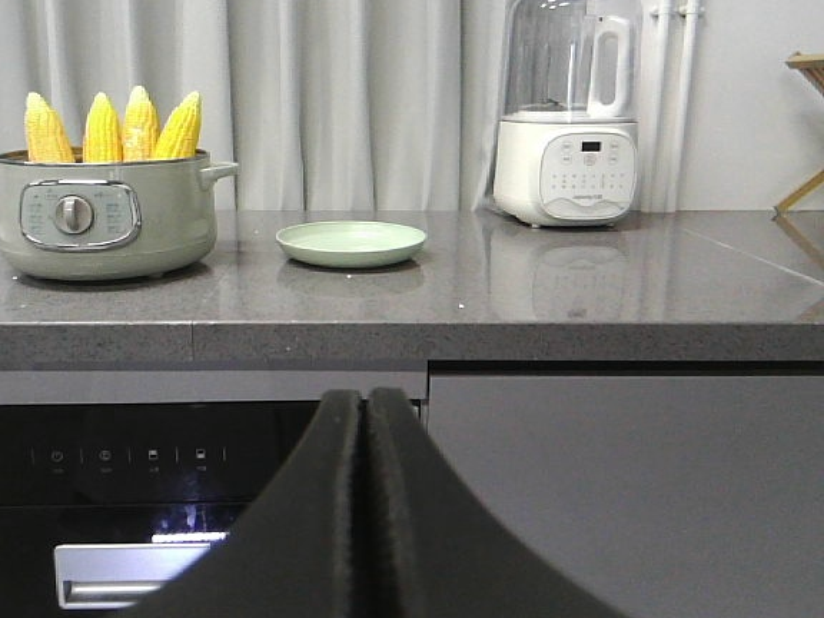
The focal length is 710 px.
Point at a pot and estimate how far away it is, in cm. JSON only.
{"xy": [75, 221], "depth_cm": 73.2}
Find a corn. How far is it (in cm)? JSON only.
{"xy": [46, 139], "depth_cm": 84.3}
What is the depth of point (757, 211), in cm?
129.6
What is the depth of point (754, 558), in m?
0.767
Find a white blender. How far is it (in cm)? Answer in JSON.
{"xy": [564, 172], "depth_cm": 107.7}
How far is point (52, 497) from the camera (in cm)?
72.6
